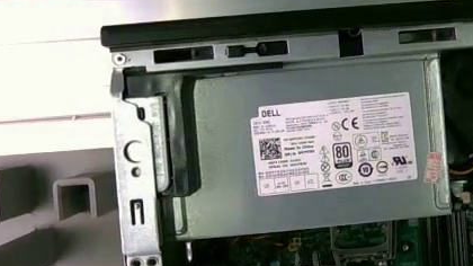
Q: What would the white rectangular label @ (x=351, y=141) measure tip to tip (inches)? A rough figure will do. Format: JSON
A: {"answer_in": 3}
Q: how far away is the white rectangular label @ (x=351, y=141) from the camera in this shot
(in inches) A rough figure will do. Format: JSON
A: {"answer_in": 8}
